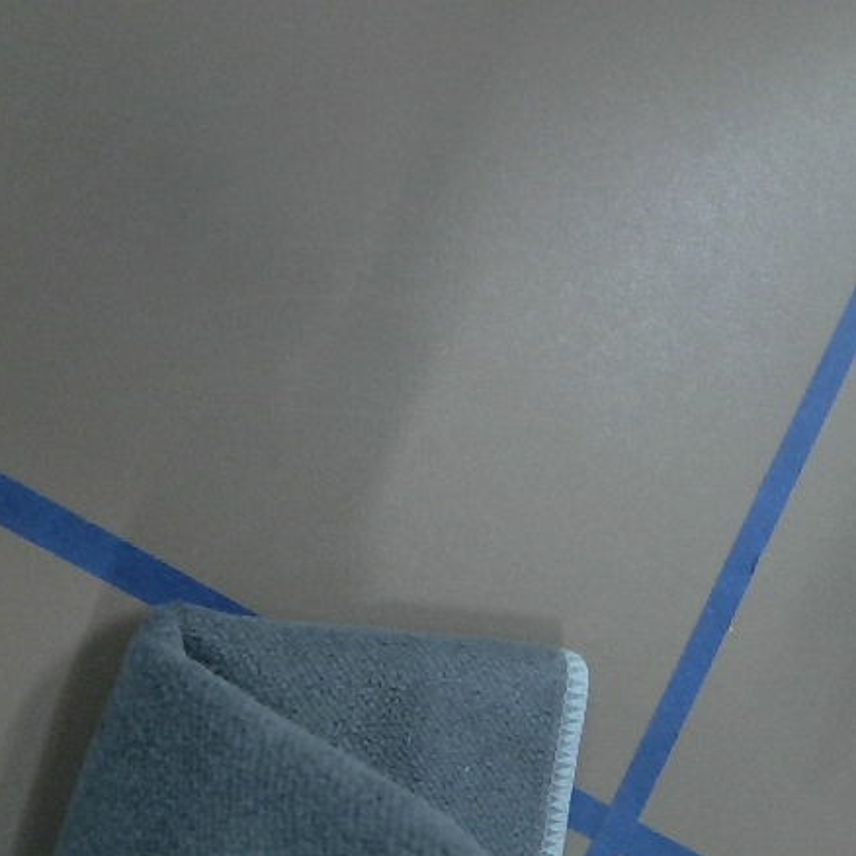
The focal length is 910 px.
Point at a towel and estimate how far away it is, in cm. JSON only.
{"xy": [294, 780], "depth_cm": 18.7}
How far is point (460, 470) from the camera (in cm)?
23.7
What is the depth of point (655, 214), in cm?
25.3
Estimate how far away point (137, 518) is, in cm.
21.4
